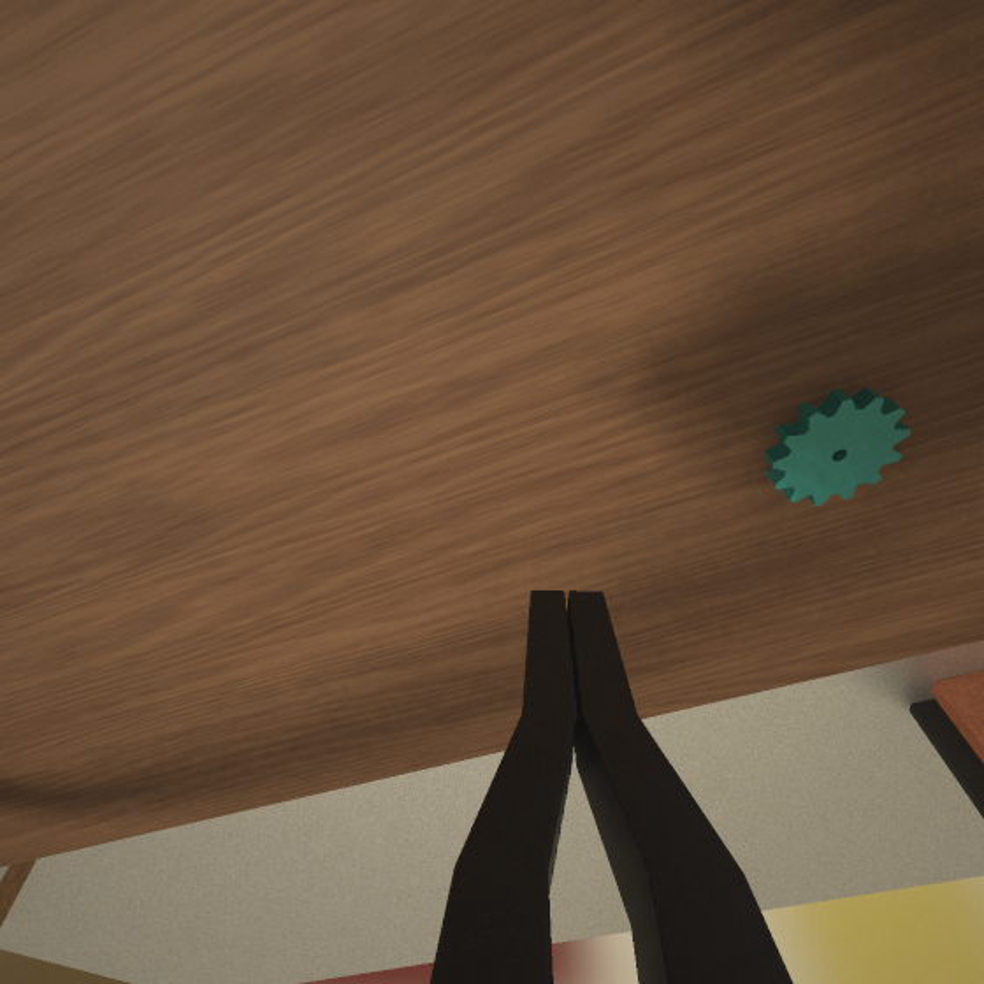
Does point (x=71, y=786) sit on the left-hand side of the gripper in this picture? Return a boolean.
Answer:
true
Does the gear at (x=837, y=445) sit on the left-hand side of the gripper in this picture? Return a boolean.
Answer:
false
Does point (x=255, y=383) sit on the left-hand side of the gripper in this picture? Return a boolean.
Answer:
true
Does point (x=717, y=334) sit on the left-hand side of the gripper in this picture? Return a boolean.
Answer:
false
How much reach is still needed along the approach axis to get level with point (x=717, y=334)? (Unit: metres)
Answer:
0.110 metres
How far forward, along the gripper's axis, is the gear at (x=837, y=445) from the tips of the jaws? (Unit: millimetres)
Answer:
108 millimetres
